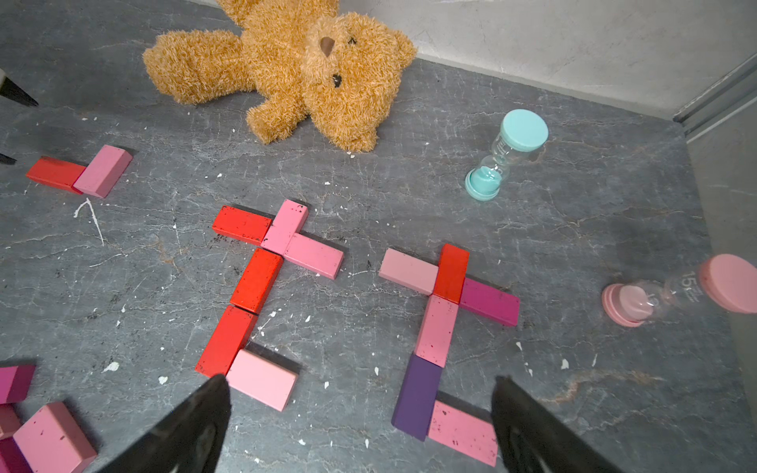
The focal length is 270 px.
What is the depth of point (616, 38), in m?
0.376
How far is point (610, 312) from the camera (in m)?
0.290
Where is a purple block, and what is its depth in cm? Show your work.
Location: (417, 395)
Endpoints: (399, 392), (434, 402)
Size in the image = √((434 - 399)² + (402 - 392)²) = 36 px
True size ≈ 3.3 cm
Depth = focal length × true size / size in the image = 270 × 3.3 / 36 = 24.8 cm
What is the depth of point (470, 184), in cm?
33.9
